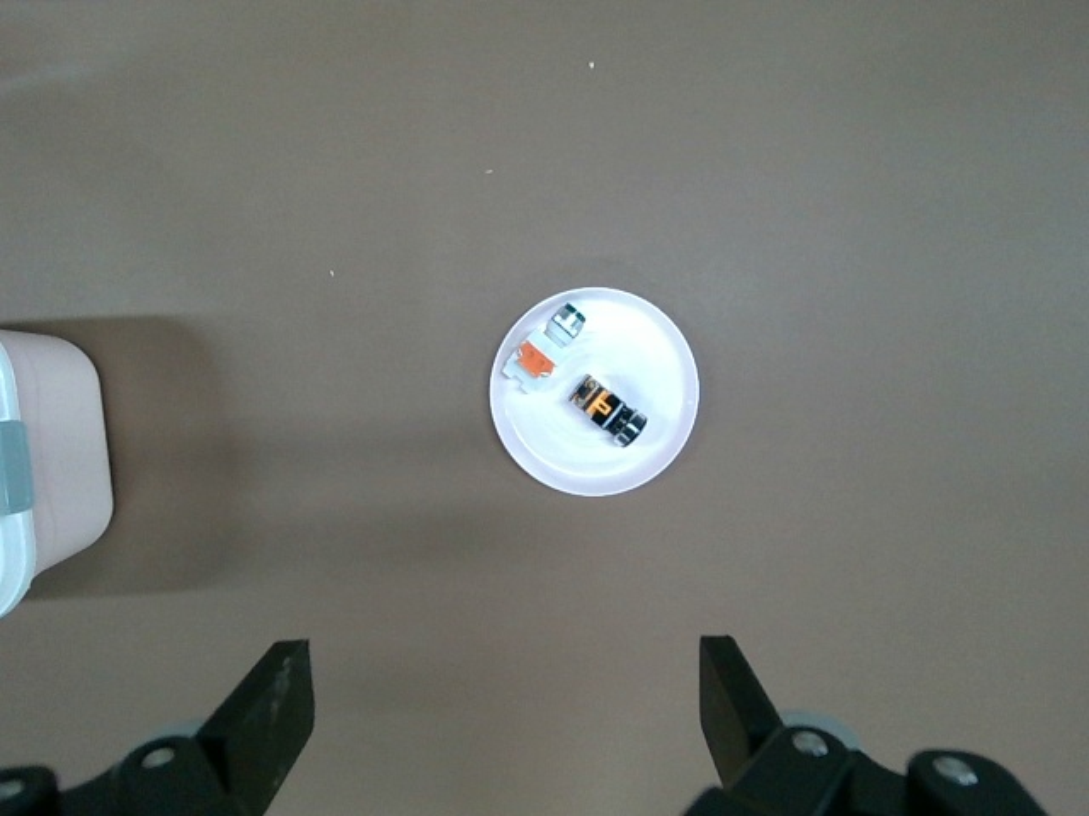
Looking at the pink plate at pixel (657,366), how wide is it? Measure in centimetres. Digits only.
18.6
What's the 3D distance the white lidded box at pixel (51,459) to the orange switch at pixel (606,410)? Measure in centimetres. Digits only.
44.1
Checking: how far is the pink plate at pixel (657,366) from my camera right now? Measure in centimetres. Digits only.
59.2
